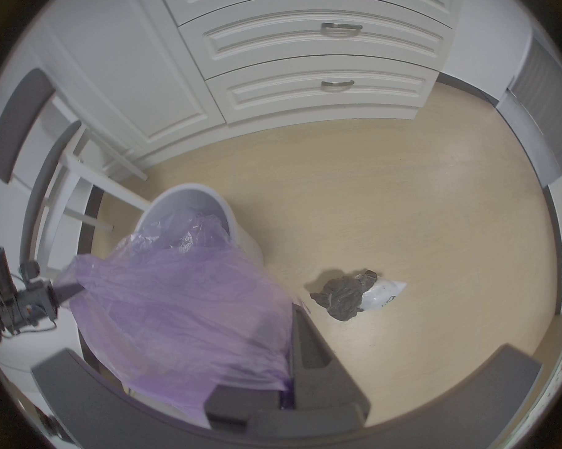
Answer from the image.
From where the picture was taken, pixel (422, 186) is about 16.5 in away.
The depth of pixel (328, 148) is 20.1 in.
Measured from the camera, pixel (293, 167) is 19.9 in away.
The picture puts pixel (240, 219) at a depth of 18.7 in.
The picture puts pixel (195, 96) at a depth of 15.2 in.
In the real scene, pixel (293, 167) and pixel (197, 92) are separated by 15.7 in, point to point.
A string stretched from pixel (195, 96) to pixel (412, 257) would measure 32.0 in.
